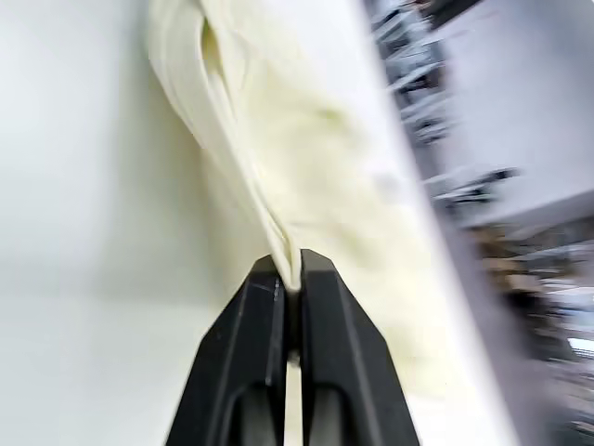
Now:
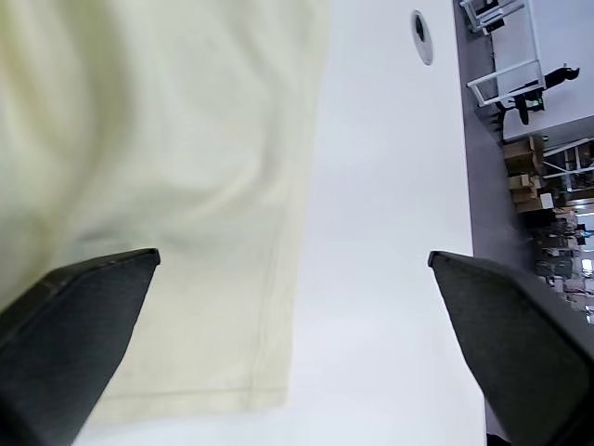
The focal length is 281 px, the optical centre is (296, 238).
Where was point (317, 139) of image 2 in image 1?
hidden
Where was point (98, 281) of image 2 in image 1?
on the gripper
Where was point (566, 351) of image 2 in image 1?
on the gripper
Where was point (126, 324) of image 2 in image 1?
on the gripper
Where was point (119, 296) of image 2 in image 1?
on the gripper
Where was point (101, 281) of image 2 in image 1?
on the gripper
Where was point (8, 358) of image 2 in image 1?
on the gripper
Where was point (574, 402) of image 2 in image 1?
on the gripper
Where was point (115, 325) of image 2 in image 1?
on the gripper
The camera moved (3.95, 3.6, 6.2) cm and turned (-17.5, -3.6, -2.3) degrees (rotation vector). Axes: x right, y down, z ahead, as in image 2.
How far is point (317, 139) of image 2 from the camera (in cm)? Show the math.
Match in image 1: hidden, so can't triangulate
Depth by eye ≈ 17.7 cm
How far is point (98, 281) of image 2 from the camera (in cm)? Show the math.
Match in image 1: it moves with the camera, so can't triangulate
Depth by eye ≈ 6.7 cm
